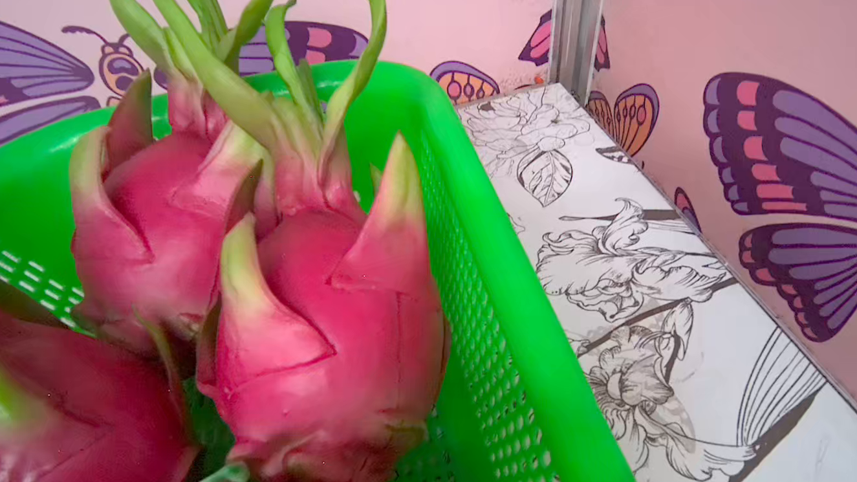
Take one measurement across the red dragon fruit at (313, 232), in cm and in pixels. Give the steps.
True size ≈ 7.7 cm
Endpoints: (224, 245), (424, 217)
Size in the image = √((424 − 224)² + (245 − 217)²) = 202 px
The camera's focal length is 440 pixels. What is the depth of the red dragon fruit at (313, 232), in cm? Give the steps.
Distance from the camera = focal length × true size / size in the image = 440 × 7.7 / 202 = 16.8 cm
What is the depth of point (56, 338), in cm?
16.7
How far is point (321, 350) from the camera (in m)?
0.164
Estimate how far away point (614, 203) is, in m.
0.329
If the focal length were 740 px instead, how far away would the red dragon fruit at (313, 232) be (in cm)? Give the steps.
Distance from the camera = focal length × true size / size in the image = 740 × 7.7 / 202 = 28.2 cm
